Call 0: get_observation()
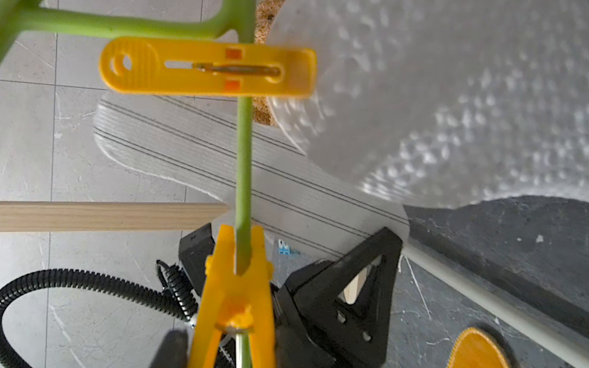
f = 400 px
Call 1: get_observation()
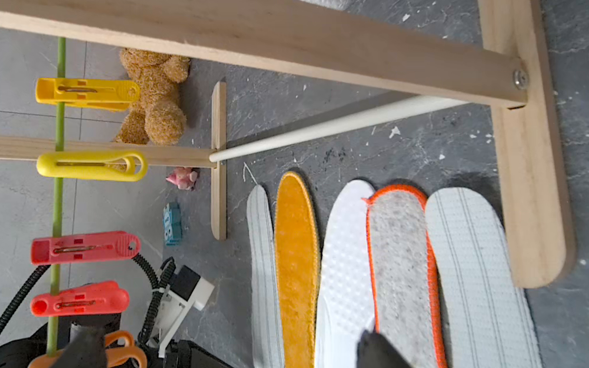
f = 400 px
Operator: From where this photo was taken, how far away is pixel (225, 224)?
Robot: 58.8cm
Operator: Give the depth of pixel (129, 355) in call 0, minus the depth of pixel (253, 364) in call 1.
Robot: 30.6cm
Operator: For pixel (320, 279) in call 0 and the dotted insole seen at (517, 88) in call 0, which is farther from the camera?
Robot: Pixel (320, 279) in call 0
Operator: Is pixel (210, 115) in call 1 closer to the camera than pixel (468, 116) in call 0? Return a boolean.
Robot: False
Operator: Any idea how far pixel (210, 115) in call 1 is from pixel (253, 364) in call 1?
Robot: 34.9cm
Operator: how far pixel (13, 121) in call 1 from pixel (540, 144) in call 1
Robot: 83.6cm
